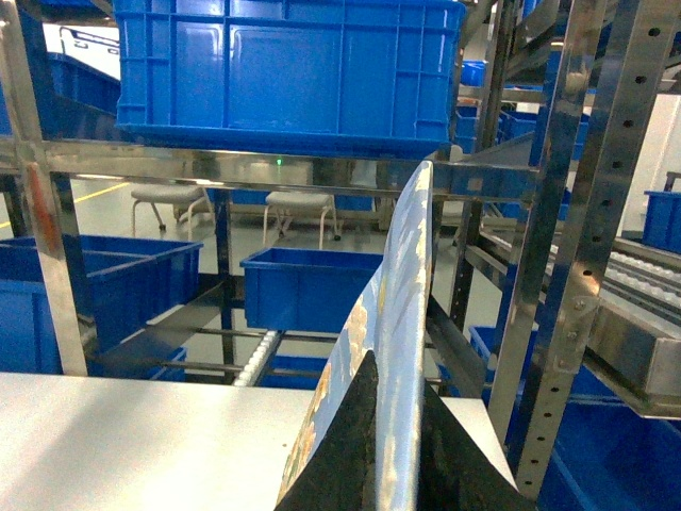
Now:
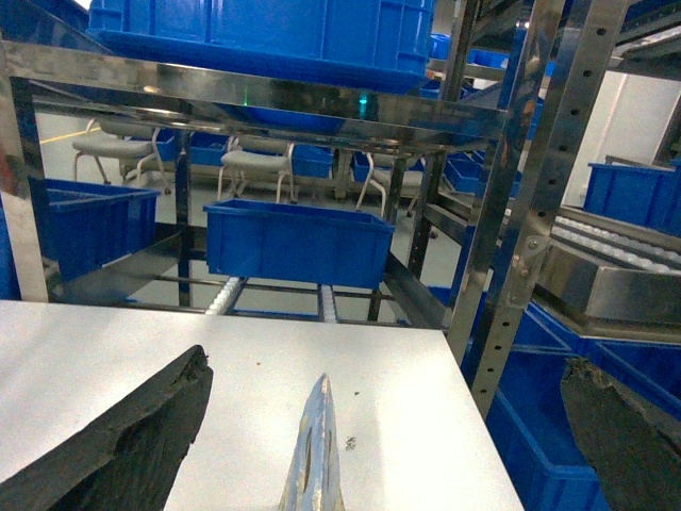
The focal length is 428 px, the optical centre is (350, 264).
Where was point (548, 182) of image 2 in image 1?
[592, 239]
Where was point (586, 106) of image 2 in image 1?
[630, 158]
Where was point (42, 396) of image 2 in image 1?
[70, 487]
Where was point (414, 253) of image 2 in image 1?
[457, 295]
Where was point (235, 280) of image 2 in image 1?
[273, 334]
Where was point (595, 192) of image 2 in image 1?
[655, 222]
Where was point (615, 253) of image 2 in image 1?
[680, 304]
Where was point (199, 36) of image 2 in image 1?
[217, 122]
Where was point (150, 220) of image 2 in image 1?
[193, 273]
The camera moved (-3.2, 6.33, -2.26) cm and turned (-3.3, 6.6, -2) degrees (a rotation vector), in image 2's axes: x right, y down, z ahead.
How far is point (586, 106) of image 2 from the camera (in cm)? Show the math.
In image 1: (630, 158)
Lens distortion: small
Corrected for the turn = (630, 158) rotated by (3.3, -6.6, 2) degrees = (571, 148)
Disparity in y = 148 - 106 = 42 px
Pixels from centre = 148 - 264 = -116 px
Depth = (focal length * move down - pixels from centre * move ahead) / disparity = (428 * 6.33 - (-116) * (-2.26)) / 42 = (2709.24 - 262.16) / 42 = 2447.08 / 42 = 58.3 cm
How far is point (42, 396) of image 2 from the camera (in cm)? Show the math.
In image 1: (70, 487)
Lens distortion: small
Corrected for the turn = (70, 487) rotated by (3.3, -6.6, 2) degrees = (-5, 463)
Disparity in y = 463 - 396 = 67 px
Pixels from centre = 463 - 264 = 199 px
Depth = (focal length * move down - pixels from centre * move ahead) / disparity = (428 * 6.33 - 199 * (-2.26)) / 67 = (2709.24 - (-449.74)) / 67 = 3158.98 / 67 = 47.1 cm
